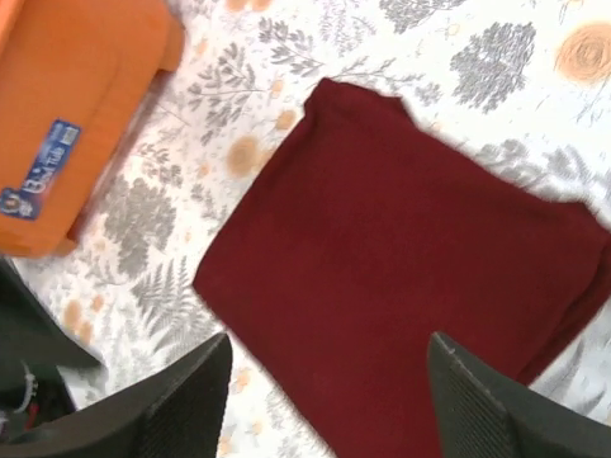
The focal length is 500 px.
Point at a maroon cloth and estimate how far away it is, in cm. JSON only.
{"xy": [372, 239], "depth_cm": 34.7}
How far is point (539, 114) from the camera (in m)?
0.304
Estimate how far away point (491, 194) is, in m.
0.304
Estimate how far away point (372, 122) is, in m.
0.366
